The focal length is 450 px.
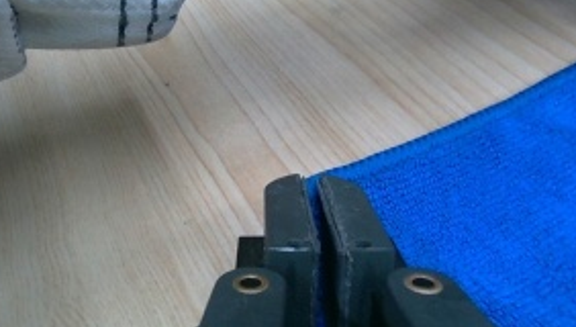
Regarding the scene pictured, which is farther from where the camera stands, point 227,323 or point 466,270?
point 466,270

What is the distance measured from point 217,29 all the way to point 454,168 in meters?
0.120

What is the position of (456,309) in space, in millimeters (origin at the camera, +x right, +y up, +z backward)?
(23, -20, -61)

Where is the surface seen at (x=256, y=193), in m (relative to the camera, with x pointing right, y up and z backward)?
(-0.011, -0.010, -0.147)

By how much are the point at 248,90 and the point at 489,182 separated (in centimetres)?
9.3

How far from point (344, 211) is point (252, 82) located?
0.336 feet

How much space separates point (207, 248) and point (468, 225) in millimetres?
75

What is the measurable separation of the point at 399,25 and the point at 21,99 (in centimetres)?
16.1

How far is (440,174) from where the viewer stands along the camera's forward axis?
131 millimetres

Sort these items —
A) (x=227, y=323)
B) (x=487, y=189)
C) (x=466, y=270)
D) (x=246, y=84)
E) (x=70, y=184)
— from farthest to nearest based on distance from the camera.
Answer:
(x=246, y=84) → (x=70, y=184) → (x=487, y=189) → (x=466, y=270) → (x=227, y=323)

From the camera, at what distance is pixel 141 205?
0.480 feet

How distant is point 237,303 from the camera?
0.209ft

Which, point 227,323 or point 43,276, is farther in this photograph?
point 43,276

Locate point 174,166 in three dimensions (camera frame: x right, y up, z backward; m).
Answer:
(-0.040, -0.001, -0.155)

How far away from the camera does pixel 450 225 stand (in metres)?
0.117

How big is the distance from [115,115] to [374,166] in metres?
0.101

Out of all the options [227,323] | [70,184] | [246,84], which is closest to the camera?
[227,323]

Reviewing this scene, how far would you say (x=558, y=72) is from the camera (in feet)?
0.555

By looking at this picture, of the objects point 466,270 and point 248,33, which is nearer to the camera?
point 466,270

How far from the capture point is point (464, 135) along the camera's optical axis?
0.145m

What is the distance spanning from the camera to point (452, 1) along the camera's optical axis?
0.654 ft

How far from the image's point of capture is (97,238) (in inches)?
5.51

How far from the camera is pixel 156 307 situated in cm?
12.5
